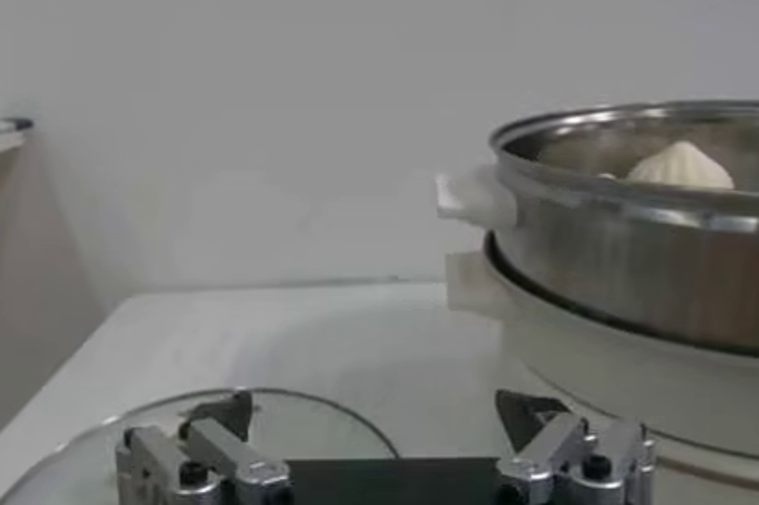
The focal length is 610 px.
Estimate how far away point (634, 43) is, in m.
0.625
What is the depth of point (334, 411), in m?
0.494
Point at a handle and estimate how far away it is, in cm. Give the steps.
Position in the image: (476, 202)
Opposite edges: (437, 197), (513, 197)
Size in the image = 513 - 437 = 76 px
Real size ≈ 4.6 cm
Distance from the camera = focal length · real size / size in the image = 610 · 4.6 / 76 = 36.9 cm
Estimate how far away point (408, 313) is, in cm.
65.7
